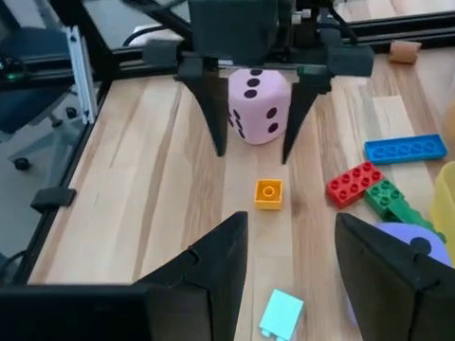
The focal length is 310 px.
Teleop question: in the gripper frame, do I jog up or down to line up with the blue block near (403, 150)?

Down.

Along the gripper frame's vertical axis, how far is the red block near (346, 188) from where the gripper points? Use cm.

Down: 9.1cm.

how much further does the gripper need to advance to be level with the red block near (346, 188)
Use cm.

24.2cm.

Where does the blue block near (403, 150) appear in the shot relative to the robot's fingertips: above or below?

Above.

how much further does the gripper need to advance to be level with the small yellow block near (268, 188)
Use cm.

25.0cm.

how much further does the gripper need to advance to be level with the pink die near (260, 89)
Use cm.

31.0cm.

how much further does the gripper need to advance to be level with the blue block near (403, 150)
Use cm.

29.1cm.

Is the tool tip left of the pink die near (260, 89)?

No.

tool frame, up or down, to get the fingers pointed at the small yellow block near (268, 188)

Down.

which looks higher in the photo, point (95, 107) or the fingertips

Point (95, 107).

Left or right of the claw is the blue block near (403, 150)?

Right.

